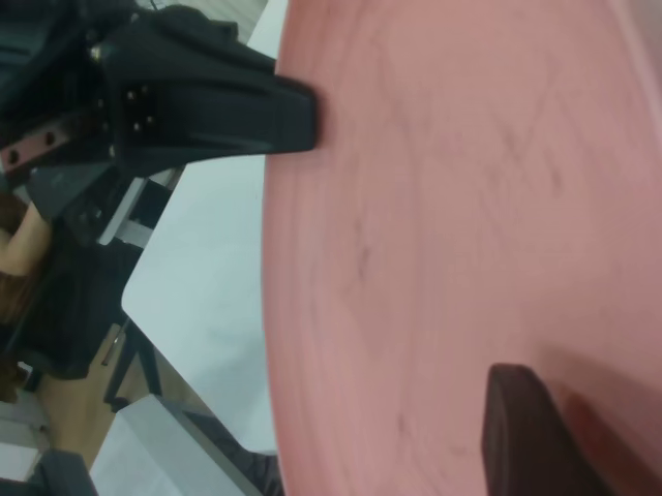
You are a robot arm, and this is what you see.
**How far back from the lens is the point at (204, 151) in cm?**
approx. 21.7 cm

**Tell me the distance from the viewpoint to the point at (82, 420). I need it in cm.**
approx. 265.5 cm

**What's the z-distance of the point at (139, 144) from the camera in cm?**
approx. 21.5 cm

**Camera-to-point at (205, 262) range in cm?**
approx. 73.9 cm

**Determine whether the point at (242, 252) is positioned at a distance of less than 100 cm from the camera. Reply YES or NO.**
YES

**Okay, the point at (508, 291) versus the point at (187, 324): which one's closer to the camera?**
the point at (508, 291)

